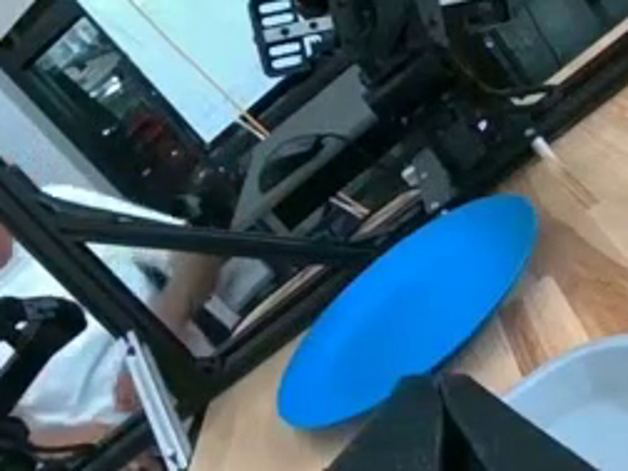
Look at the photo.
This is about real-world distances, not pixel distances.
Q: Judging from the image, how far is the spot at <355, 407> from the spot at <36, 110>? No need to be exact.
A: 2702 mm
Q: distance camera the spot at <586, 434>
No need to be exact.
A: Somewhere near 370 mm.
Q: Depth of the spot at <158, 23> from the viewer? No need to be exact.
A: The camera is 2939 mm from the spot at <158, 23>.
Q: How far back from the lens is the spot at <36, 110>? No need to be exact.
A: 3000 mm.
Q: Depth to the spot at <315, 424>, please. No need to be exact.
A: I'd estimate 565 mm.
